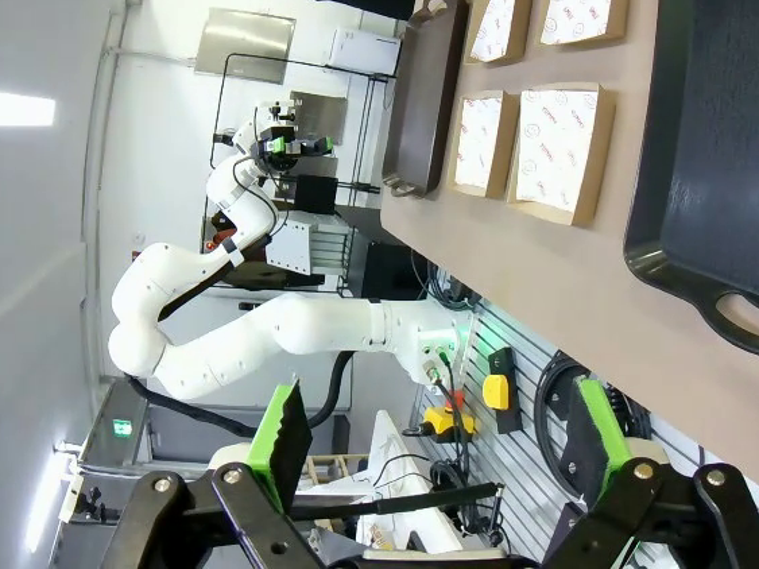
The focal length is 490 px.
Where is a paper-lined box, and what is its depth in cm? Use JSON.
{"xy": [486, 123], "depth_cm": 67.5}
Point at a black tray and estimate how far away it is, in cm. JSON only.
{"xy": [429, 64], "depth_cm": 93.3}
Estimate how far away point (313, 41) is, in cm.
389.1
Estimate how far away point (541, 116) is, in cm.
52.8
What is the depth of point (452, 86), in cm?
80.6
